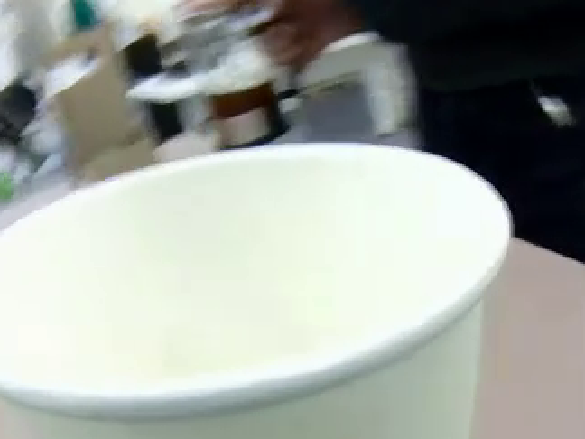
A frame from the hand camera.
Operator: Tell me the distance from the viewpoint to point (94, 44).
Robot: 753 mm
Operator: If I'm looking through this camera, how far away is point (107, 93)?
Robot: 758 mm
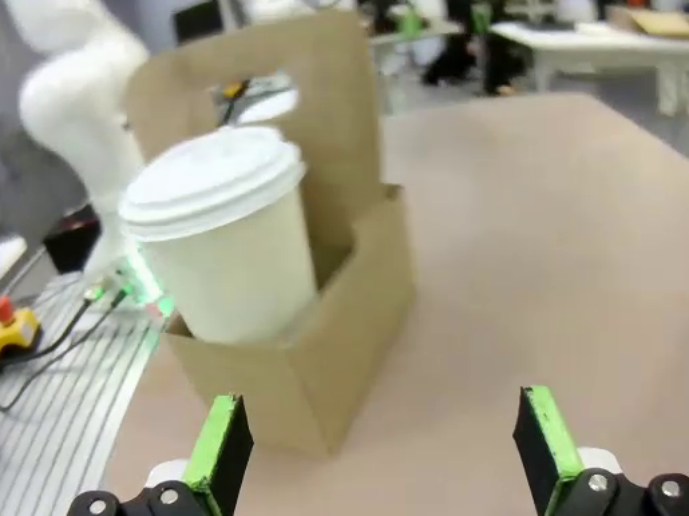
Operator: Tell me the distance from the viewpoint to the carrier at (317, 349).
Robot: 244 mm
Operator: If I'm looking through this camera, how far away is point (197, 52)?
Robot: 235 mm
